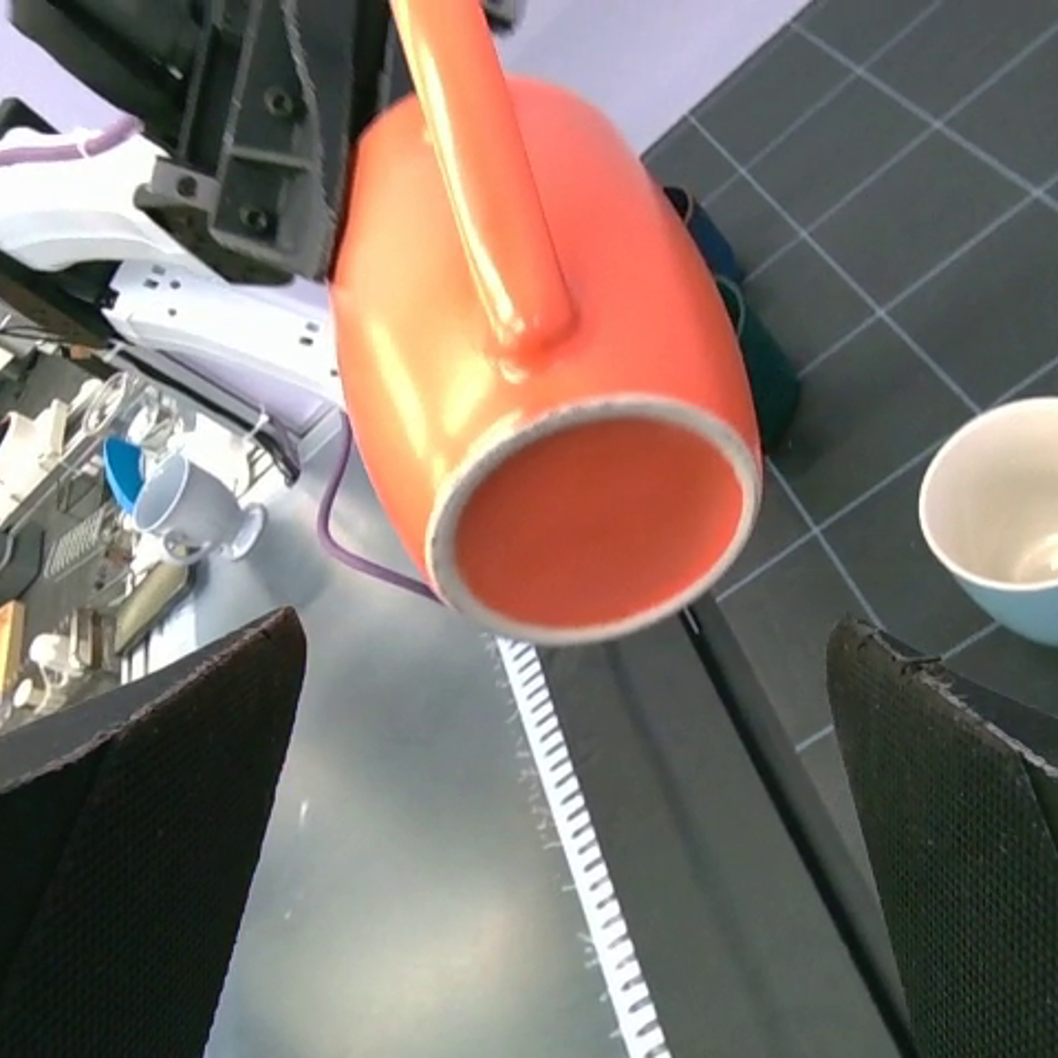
For the log: distance between the mug at (186, 508) and the orange cup at (543, 380) (cm)?
77.4
What's the range from the camera to the orange cup at (543, 380) (cm)?
12.7
Estimate the mug at (186, 508)'s real width, not how big it looks in the image. Use cm.
11.7
